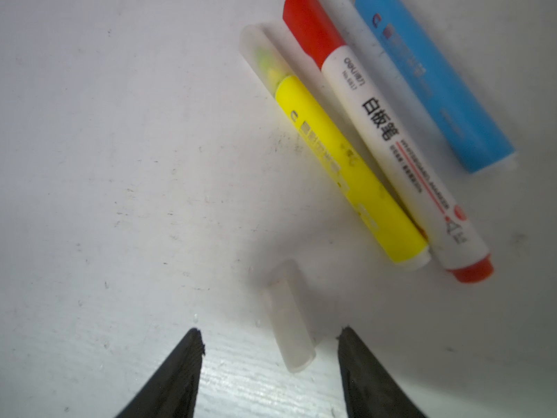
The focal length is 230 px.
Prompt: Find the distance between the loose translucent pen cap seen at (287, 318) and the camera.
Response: about 4.7 inches

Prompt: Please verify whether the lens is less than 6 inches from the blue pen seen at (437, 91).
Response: yes

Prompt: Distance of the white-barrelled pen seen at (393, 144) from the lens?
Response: about 3.9 inches

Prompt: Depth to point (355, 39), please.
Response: about 4.7 inches

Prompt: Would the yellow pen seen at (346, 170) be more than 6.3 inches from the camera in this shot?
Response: no

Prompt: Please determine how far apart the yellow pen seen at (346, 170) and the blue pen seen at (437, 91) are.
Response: about 1.8 inches

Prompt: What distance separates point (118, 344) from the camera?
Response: about 5.5 inches

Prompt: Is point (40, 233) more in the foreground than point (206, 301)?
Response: no

